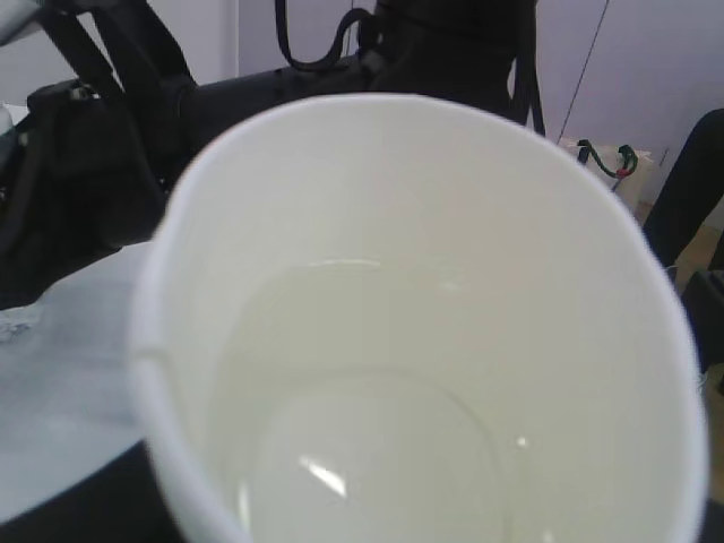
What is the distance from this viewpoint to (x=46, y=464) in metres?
0.212

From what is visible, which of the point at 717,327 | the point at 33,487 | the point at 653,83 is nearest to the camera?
the point at 33,487

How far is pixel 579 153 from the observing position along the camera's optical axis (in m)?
2.467

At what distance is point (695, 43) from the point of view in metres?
2.178

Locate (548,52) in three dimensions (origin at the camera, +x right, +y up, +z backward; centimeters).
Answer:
(75.1, 81.0, -226.5)

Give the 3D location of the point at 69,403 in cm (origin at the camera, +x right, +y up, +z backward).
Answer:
(-12.3, -6.3, -23.5)

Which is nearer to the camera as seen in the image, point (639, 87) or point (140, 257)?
point (140, 257)

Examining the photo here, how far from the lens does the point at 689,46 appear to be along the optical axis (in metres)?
2.188

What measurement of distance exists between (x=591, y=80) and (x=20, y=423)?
8.072 feet

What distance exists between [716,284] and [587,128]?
228.5cm

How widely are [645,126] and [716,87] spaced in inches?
11.19

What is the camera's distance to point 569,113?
2381 millimetres

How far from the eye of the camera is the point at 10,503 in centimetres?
19.7

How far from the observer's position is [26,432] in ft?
0.726

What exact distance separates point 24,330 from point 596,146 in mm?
2532

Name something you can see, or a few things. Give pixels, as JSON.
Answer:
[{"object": "paper cup", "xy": [430, 170]}]

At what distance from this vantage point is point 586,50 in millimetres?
2253

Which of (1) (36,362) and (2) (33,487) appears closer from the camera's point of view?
(2) (33,487)
